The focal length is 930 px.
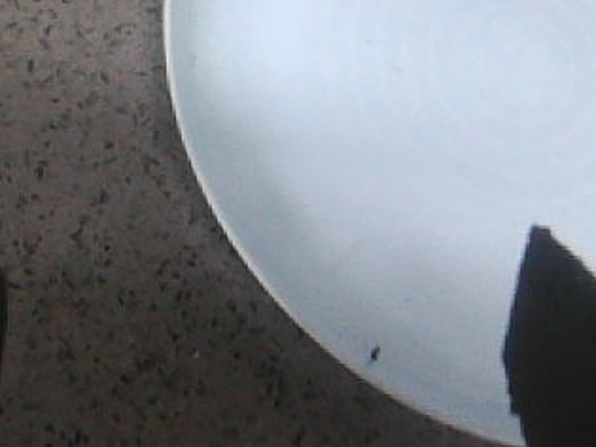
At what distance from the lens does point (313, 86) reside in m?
0.233

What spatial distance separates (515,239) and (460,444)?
0.165 feet

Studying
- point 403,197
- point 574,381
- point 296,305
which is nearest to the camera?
point 574,381

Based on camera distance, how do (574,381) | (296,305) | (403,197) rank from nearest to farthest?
(574,381) → (296,305) → (403,197)

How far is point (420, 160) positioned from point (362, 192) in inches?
0.71

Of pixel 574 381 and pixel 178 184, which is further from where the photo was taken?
pixel 178 184

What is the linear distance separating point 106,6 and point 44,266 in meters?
0.066

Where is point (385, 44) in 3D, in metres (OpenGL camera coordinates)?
(0.023, 0.046, -0.239)

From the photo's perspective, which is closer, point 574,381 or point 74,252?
point 574,381

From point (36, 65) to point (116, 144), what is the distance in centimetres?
2.8

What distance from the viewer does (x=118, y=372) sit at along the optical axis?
210 millimetres

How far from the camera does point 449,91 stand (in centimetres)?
24.0

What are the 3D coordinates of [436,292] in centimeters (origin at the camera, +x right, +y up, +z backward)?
(3.3, -1.6, -22.8)

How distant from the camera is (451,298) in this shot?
228mm

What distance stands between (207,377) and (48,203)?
5.4cm

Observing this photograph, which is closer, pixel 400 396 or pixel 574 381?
pixel 574 381

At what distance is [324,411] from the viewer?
0.217 meters

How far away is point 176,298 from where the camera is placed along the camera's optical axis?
21.6 cm

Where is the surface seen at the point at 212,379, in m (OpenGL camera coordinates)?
(-0.019, -0.035, -0.214)

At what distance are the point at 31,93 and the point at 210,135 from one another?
0.046 meters

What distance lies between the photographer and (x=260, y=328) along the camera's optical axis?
0.218 m

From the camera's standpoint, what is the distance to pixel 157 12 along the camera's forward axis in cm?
23.0

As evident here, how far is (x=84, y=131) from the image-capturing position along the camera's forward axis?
0.719 ft
